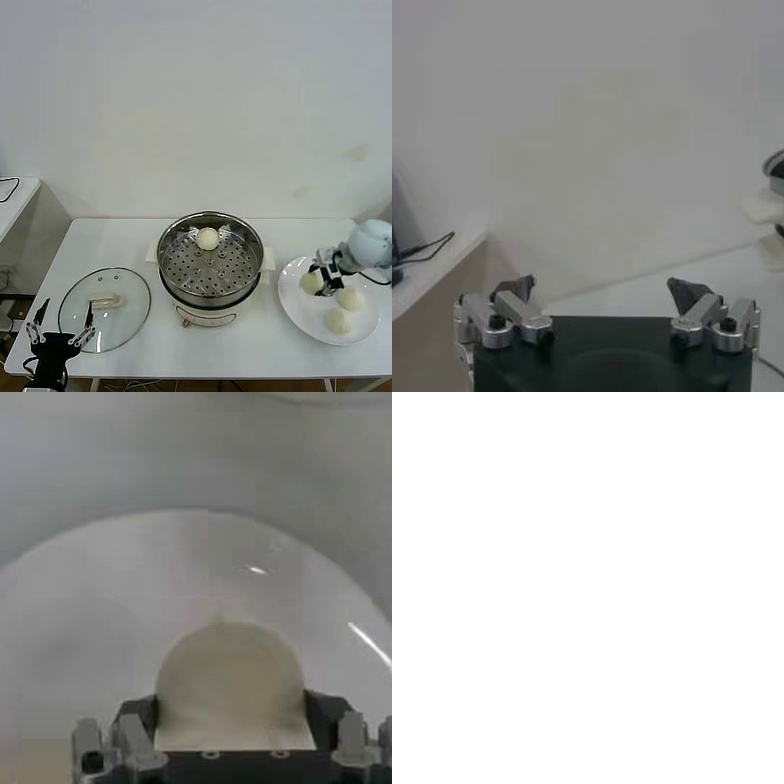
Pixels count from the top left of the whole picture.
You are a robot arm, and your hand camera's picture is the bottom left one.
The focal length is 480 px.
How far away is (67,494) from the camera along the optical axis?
0.897ft

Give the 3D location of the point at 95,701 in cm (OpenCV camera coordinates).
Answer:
(-5.6, 6.3, 26.8)

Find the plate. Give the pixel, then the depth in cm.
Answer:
(35, 654), 25.7 cm

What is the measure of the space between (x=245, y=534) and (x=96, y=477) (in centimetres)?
9.1

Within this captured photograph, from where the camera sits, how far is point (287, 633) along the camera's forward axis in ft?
0.949

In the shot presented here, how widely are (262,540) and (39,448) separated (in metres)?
0.135

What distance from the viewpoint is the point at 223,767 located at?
15.3 cm

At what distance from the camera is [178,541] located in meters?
0.265

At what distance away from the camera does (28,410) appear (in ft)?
0.885

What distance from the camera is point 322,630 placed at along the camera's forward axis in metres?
0.291

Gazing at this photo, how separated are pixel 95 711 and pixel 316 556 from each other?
0.156 meters

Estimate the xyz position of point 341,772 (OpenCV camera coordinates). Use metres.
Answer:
(0.047, 0.059, 0.151)

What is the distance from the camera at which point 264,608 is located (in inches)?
11.22

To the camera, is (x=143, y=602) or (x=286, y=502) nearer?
(x=143, y=602)

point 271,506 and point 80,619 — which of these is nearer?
point 80,619

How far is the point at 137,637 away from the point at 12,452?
0.403 ft

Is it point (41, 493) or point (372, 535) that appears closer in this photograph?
point (41, 493)

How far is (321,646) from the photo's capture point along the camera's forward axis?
0.293m
